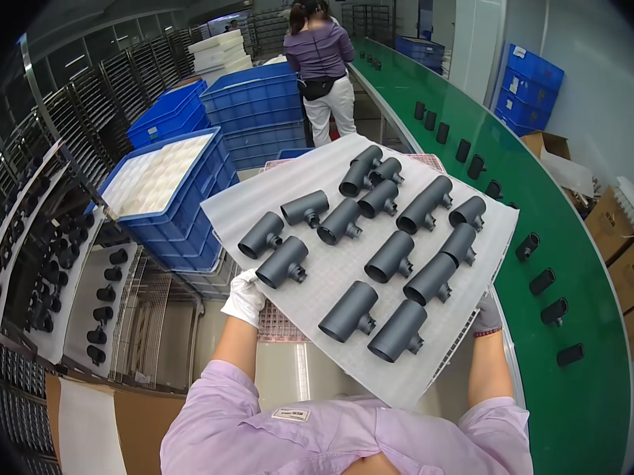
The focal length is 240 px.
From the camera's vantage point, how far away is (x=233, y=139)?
1.958m

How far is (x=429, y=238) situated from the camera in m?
0.491

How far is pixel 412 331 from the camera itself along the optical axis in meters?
0.346

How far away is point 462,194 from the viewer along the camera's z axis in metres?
0.566

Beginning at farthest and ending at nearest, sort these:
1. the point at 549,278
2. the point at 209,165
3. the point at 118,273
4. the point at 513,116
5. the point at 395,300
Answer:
the point at 513,116
the point at 209,165
the point at 118,273
the point at 549,278
the point at 395,300

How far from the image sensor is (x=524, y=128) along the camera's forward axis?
1.550 meters

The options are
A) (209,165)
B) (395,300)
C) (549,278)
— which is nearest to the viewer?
(395,300)

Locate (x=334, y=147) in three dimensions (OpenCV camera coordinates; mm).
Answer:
(51, -281, 720)

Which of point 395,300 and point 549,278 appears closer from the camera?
point 395,300

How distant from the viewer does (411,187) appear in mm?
601

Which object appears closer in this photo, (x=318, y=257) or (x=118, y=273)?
(x=318, y=257)

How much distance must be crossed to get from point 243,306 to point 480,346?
0.479 m

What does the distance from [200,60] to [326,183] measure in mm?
2534

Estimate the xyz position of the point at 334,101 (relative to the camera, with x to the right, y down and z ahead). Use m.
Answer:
(0.107, -0.930, 1.471)

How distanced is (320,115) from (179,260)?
129.6 centimetres

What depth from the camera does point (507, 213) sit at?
0.493 metres

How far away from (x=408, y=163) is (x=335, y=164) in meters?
0.217

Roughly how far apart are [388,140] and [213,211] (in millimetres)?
1293

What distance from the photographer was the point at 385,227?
20.92 inches

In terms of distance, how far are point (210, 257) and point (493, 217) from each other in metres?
1.148

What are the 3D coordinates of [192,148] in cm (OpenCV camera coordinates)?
(-61.7, -44.4, 103.5)

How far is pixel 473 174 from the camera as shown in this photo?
0.837 metres

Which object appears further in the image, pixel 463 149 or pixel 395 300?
pixel 463 149
